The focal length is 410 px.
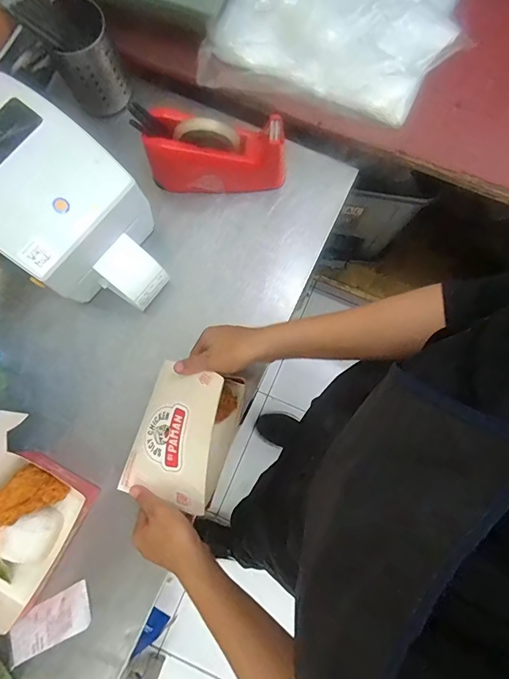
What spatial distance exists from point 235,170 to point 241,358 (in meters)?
0.317

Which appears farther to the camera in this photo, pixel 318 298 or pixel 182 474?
pixel 318 298

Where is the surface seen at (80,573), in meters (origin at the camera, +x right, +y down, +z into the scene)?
(-0.230, 0.309, 0.543)

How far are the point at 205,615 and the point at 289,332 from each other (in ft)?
0.933

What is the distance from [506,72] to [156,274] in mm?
618

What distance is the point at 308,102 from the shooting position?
0.632 meters

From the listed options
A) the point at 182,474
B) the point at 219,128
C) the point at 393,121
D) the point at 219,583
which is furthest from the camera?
the point at 393,121

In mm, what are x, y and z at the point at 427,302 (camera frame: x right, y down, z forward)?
(166, -35, 393)

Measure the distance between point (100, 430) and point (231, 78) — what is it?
566 mm

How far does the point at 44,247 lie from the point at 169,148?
0.219m

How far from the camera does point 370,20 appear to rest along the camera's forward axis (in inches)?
24.24

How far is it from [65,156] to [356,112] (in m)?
0.421

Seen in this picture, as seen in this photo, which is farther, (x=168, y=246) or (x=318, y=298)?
(x=318, y=298)

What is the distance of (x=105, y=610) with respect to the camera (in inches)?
21.19

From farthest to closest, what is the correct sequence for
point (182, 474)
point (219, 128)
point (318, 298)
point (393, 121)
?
point (318, 298) > point (393, 121) > point (219, 128) > point (182, 474)

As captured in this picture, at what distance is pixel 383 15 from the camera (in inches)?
24.07

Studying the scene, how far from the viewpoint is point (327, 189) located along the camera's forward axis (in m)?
0.642

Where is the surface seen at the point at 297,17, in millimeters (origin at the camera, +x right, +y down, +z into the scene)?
(62, -467, 597)

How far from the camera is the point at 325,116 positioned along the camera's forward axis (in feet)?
2.088

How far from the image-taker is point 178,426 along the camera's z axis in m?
0.482

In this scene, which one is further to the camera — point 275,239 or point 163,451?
point 275,239

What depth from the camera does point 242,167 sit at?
0.611 meters

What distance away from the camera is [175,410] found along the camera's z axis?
1.601 feet
